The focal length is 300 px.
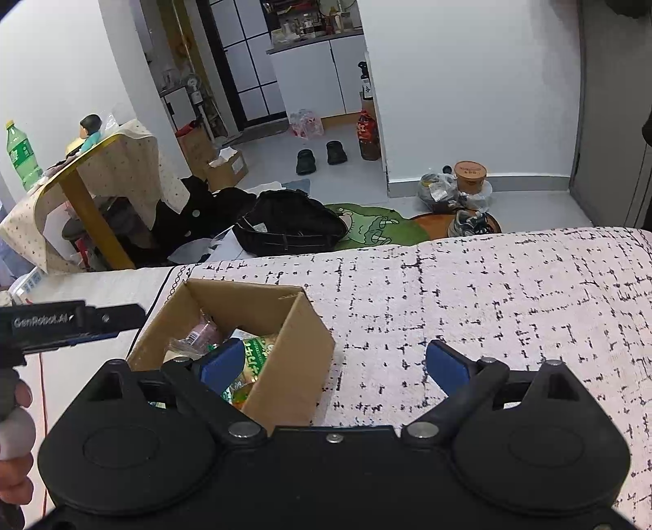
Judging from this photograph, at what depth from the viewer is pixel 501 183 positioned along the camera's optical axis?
47.28 inches

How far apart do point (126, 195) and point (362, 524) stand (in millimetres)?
1331

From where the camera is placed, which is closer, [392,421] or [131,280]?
[392,421]

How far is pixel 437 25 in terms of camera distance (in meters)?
0.802

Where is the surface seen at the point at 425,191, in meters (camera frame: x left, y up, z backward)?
(-0.362, 0.305, -1.150)

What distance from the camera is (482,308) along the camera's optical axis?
11.64 inches

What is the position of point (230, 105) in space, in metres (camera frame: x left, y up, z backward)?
(1.083, 1.689, -2.705)

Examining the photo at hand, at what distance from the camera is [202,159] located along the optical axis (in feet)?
5.685

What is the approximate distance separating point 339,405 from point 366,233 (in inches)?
38.27

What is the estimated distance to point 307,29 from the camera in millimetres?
1838

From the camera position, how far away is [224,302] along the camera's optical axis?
299 millimetres

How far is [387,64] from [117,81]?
4.253 feet

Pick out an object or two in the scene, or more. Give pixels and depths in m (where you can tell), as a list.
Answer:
- round desk [94,171]: 0.882 m
- bed [489,294]: 0.303 m
- green bottle [23,157]
- pink packet [203,332]: 0.301 m
- green packet [255,353]: 0.259 m

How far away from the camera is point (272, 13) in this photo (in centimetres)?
200.0

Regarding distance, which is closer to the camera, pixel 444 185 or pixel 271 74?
pixel 444 185

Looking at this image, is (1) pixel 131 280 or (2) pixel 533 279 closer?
(2) pixel 533 279

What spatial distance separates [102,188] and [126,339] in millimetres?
953

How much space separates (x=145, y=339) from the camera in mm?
251
